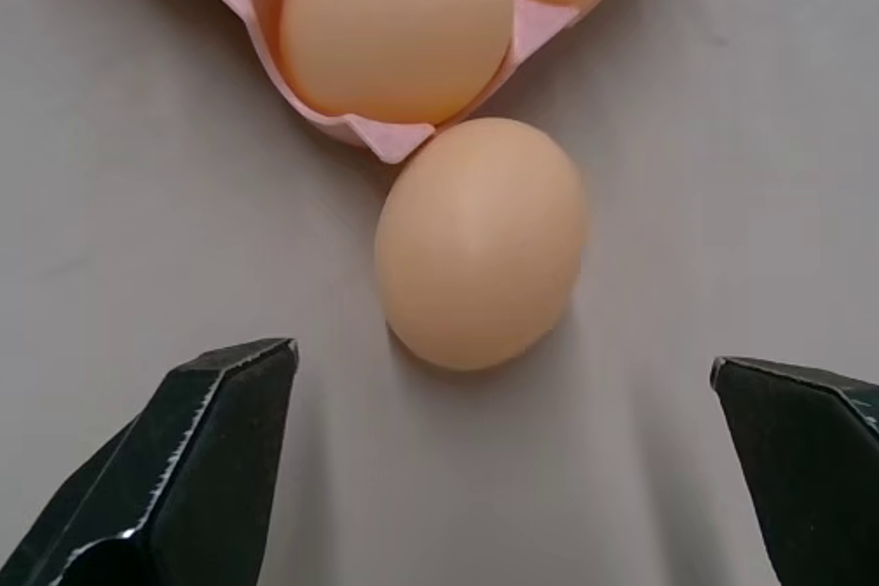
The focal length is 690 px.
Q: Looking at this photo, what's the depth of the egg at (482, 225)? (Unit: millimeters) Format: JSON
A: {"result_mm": 115}
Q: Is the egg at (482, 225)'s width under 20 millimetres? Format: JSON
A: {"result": false}
